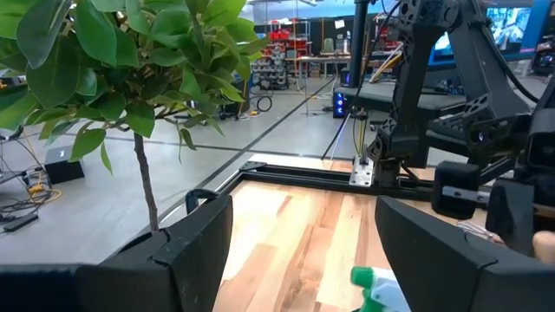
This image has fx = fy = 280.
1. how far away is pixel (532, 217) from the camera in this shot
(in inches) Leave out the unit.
9.1
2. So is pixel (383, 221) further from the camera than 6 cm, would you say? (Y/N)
Y
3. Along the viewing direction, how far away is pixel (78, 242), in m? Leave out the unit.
1.899
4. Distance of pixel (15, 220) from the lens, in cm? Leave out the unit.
215.5
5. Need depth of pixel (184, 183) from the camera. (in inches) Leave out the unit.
104.4
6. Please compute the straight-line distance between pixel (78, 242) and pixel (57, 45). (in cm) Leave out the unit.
221.3
